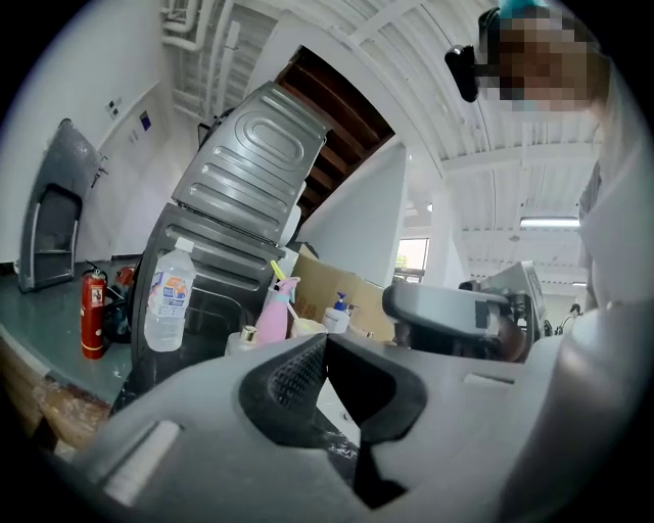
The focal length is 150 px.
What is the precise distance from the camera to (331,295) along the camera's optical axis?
643 mm

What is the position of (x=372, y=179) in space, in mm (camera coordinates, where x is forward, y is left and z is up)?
(1650, -547, 941)

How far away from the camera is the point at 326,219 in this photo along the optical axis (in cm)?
213.7

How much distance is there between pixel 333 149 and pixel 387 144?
2.173ft

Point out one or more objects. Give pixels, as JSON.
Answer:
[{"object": "bottle", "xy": [169, 297]}]

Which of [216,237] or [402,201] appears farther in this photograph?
[402,201]

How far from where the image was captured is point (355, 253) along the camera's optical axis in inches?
58.06

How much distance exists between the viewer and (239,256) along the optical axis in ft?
1.91

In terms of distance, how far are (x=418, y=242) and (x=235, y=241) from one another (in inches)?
151.27

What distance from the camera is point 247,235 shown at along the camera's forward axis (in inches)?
23.69

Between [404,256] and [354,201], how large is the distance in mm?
2480

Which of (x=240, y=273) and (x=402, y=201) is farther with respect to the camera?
(x=402, y=201)

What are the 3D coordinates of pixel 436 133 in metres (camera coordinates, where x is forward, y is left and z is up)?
(1.218, -1.252, 1.425)

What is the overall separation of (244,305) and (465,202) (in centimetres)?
319.8

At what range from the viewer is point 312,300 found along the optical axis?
0.72 meters

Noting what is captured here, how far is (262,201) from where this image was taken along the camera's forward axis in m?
0.62

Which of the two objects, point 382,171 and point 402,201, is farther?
point 382,171

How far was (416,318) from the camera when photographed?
0.313ft
